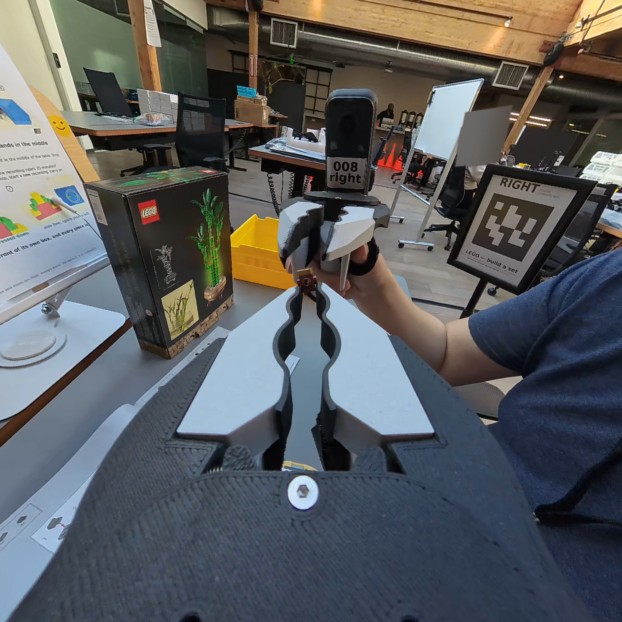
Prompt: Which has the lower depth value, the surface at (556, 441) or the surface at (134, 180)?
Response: the surface at (556, 441)

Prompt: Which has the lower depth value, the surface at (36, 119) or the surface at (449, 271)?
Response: the surface at (36, 119)

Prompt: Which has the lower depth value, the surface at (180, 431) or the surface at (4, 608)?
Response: the surface at (180, 431)

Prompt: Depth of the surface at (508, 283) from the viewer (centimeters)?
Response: 78.6 centimeters

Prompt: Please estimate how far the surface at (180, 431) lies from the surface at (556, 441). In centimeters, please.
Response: 37.1 centimeters

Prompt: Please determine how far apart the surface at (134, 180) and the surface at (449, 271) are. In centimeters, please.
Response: 284.1 centimeters

